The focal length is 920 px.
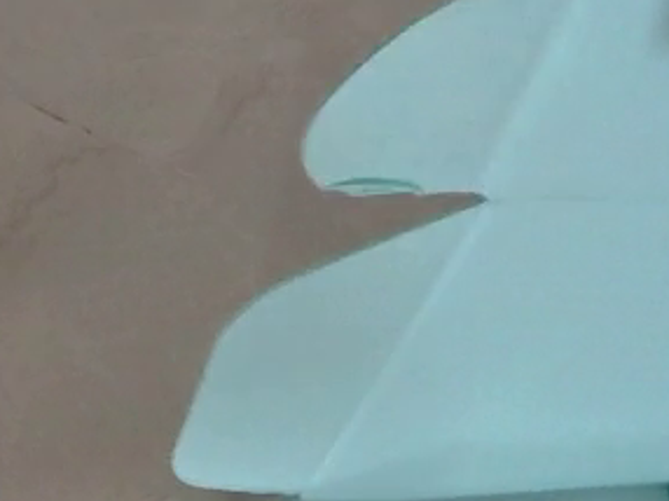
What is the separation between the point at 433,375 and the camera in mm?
191

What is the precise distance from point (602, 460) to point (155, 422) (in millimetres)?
117

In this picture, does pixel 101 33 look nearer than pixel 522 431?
No

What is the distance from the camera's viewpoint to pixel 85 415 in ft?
0.780

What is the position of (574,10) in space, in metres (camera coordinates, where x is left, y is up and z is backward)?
(-0.029, 0.030, -0.122)

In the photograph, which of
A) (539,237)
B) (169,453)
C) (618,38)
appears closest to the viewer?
(618,38)

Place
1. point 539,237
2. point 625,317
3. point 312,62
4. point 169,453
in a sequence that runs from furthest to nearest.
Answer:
point 312,62 > point 169,453 > point 625,317 > point 539,237

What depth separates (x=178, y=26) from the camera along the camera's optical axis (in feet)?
0.935

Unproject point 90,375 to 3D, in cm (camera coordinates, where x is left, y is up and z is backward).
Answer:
(6.6, -3.4, -24.1)

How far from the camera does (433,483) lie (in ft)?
0.776

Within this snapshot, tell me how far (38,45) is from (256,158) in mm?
73

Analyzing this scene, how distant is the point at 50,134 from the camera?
0.838 ft

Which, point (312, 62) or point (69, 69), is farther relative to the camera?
point (312, 62)

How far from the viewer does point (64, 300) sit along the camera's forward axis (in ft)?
0.799

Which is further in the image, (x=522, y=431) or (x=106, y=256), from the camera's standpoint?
(x=106, y=256)

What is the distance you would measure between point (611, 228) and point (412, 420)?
6.5 cm

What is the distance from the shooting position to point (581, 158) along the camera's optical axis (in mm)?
146

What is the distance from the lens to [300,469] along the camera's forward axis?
211 mm

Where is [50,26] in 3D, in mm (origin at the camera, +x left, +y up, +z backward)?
(84, 66, -265)

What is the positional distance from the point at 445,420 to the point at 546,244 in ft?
0.197

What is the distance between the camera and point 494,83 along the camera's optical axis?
128 mm

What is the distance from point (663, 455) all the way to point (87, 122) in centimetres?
18.2
